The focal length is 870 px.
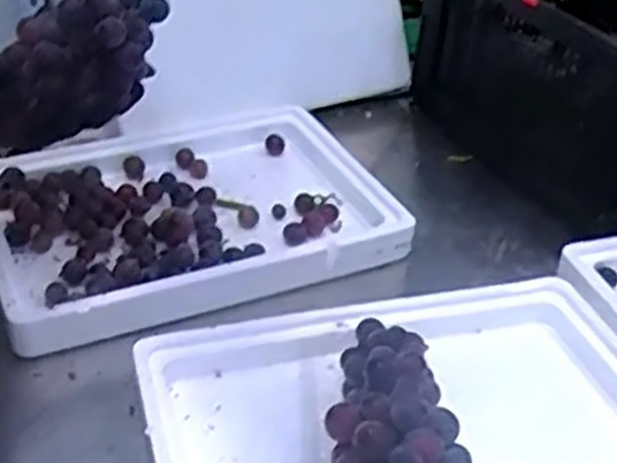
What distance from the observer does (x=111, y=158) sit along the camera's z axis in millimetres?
1086

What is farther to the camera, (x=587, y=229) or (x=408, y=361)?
(x=587, y=229)

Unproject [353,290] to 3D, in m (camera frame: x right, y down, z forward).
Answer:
(0.050, 0.065, 0.956)

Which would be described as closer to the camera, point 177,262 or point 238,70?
point 177,262

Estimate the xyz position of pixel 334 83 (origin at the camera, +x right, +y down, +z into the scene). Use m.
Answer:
(0.038, -0.216, 1.265)

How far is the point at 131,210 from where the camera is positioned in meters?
1.003

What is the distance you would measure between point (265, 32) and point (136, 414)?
62.0 cm

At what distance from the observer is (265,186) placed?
109.9 centimetres

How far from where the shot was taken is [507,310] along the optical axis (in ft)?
2.925

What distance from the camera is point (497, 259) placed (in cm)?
101.5

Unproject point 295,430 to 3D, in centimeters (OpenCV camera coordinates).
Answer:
(-1.2, 17.2, 75.2)

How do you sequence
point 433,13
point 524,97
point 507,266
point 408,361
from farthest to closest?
1. point 433,13
2. point 524,97
3. point 507,266
4. point 408,361

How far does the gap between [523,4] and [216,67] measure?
406mm

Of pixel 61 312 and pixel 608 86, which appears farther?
pixel 608 86

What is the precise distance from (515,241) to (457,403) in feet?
0.877

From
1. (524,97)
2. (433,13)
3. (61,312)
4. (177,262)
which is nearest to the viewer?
(61,312)

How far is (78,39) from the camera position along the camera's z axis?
77.8 cm

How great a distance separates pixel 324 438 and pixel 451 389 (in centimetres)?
16.9

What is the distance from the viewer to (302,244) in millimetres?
973

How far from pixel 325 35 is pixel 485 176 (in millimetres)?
303

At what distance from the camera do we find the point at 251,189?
3.557 ft

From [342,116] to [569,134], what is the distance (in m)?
0.372

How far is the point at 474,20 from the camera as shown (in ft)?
3.918
